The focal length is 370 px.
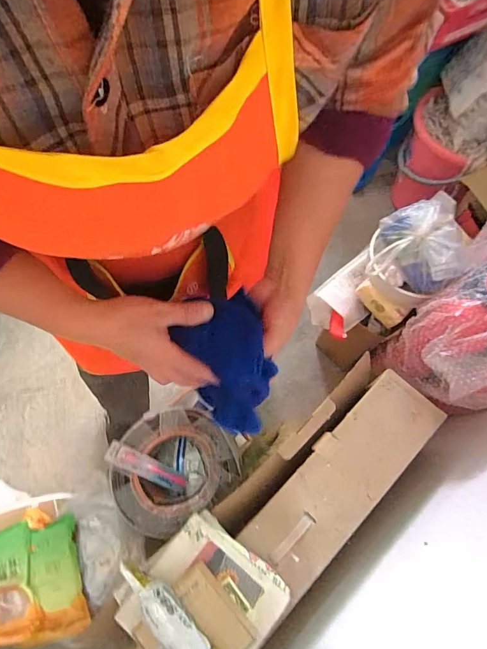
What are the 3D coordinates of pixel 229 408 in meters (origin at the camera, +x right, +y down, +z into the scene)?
(-0.015, 0.092, 0.388)

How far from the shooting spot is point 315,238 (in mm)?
396

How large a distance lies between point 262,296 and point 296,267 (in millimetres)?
49

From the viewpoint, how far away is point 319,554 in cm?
64.1

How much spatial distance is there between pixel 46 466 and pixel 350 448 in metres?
0.848

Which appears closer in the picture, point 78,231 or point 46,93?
point 46,93

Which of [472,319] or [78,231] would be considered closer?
[78,231]

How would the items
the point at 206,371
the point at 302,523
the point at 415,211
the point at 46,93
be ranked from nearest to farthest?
the point at 46,93 < the point at 206,371 < the point at 302,523 < the point at 415,211

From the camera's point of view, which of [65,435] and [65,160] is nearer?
[65,160]

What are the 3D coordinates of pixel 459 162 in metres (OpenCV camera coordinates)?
(0.611, -0.453, 1.093)

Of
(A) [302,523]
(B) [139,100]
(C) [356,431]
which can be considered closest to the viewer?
(B) [139,100]

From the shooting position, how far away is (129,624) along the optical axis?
0.589m

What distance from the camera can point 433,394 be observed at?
0.796 meters

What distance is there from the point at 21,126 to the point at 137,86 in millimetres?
58

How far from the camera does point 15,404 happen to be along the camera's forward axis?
43.35 inches

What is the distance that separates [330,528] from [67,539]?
1.701 ft

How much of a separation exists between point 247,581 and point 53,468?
2.248 ft

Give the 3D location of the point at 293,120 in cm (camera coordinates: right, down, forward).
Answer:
(3.2, -12.9, 25.0)

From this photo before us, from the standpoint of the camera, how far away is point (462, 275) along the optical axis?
815 millimetres

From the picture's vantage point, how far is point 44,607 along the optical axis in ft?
2.157

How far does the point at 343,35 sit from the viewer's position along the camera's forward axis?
19.7 cm

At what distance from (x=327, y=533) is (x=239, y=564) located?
6.63 inches

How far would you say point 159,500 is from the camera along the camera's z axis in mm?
756
